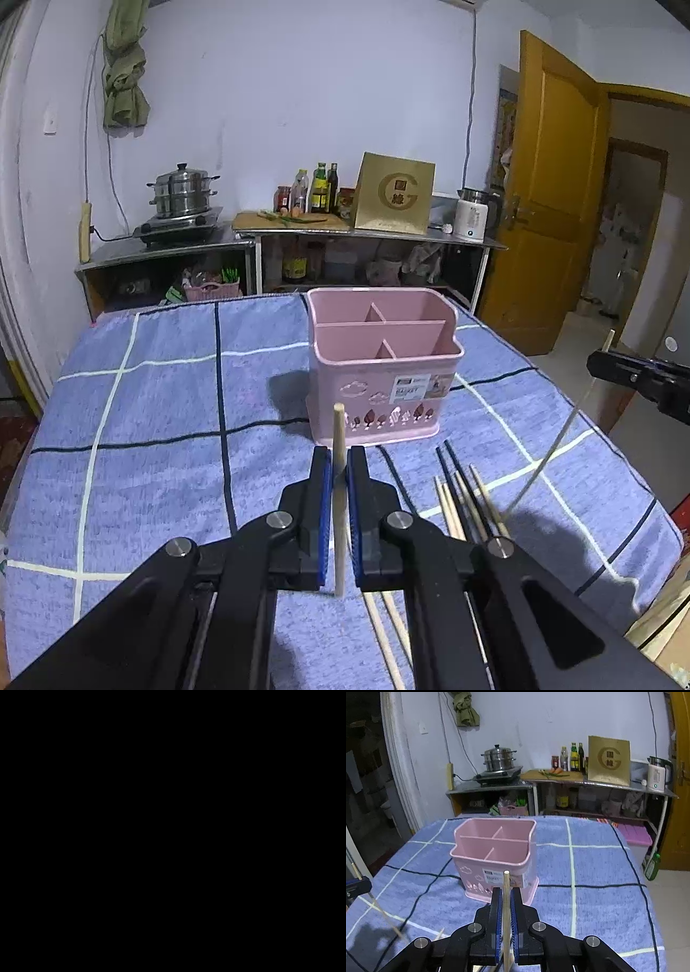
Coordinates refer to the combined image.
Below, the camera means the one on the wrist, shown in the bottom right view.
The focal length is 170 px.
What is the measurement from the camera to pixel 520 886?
0.281 meters

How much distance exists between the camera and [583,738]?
1303mm

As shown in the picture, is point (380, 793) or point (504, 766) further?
point (380, 793)

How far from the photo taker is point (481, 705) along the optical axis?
4.532ft

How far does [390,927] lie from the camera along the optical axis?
260 millimetres

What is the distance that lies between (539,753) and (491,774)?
0.534 meters

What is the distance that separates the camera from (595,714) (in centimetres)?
115.4

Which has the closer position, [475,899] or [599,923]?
[599,923]

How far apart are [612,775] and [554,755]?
636 millimetres

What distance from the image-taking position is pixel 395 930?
254 millimetres

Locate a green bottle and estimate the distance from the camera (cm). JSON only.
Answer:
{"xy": [652, 867], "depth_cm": 109.6}

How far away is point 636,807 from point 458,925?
60.00 inches

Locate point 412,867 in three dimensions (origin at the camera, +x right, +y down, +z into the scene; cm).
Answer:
(-32.1, 10.2, 44.8)

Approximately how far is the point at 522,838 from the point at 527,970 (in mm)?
238

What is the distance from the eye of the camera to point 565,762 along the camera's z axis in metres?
1.421

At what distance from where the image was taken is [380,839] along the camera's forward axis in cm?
230.5

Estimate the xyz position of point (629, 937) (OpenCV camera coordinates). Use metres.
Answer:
(0.197, 0.171, 0.210)

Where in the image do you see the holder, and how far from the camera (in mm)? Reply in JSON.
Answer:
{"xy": [466, 863], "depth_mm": 295}

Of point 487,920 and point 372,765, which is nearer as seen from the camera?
point 487,920
